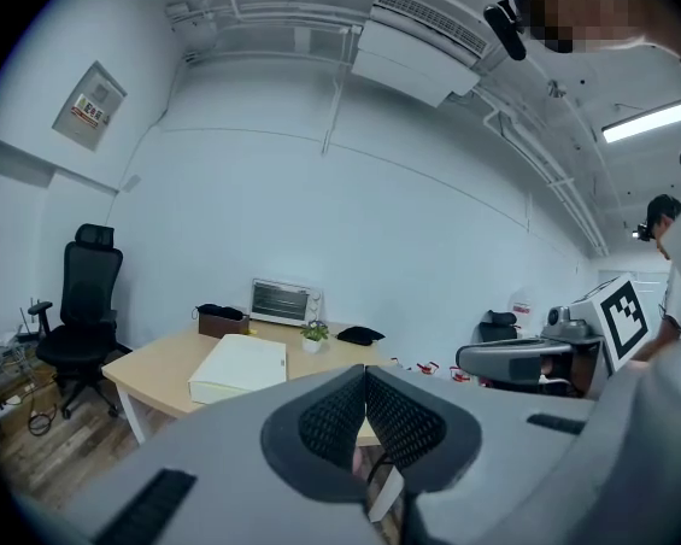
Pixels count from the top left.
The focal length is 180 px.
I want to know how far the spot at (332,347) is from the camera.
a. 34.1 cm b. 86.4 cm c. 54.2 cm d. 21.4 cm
b. 86.4 cm
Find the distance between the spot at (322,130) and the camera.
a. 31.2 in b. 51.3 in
b. 51.3 in
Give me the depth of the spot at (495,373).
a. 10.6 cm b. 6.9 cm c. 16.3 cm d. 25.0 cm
a. 10.6 cm
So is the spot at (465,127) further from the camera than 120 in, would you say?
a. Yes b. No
b. No
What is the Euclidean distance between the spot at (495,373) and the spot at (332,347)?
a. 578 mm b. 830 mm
b. 830 mm
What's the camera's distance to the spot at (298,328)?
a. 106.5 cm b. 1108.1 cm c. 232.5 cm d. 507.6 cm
a. 106.5 cm
